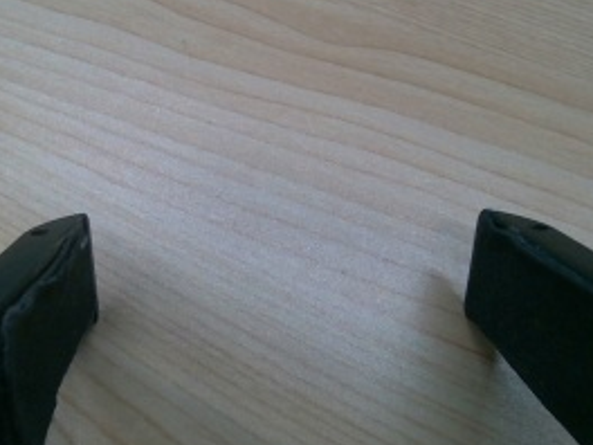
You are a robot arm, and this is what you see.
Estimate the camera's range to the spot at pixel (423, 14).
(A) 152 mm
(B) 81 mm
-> A
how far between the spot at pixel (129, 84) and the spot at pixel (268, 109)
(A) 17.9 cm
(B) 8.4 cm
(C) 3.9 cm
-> C
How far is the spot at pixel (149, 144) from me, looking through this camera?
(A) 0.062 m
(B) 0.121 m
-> B
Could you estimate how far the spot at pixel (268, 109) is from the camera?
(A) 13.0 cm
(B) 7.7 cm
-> A
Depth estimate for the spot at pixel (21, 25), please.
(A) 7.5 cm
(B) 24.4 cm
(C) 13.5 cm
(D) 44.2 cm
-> C
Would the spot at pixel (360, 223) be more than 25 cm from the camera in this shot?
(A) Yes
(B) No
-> B
